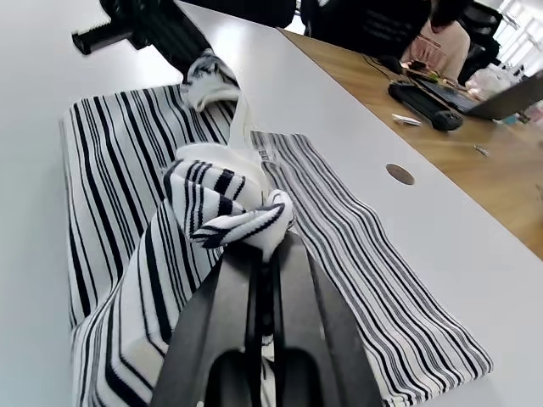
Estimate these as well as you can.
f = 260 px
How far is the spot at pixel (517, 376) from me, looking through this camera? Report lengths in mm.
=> 207
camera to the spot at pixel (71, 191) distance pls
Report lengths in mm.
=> 187
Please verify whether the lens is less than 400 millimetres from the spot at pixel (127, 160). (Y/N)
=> Y.
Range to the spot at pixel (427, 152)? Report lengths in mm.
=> 492
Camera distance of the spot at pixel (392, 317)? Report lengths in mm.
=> 207
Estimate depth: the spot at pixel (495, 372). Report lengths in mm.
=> 203
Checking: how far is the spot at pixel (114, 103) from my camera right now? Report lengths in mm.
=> 226
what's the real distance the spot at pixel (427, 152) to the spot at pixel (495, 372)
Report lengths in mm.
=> 401
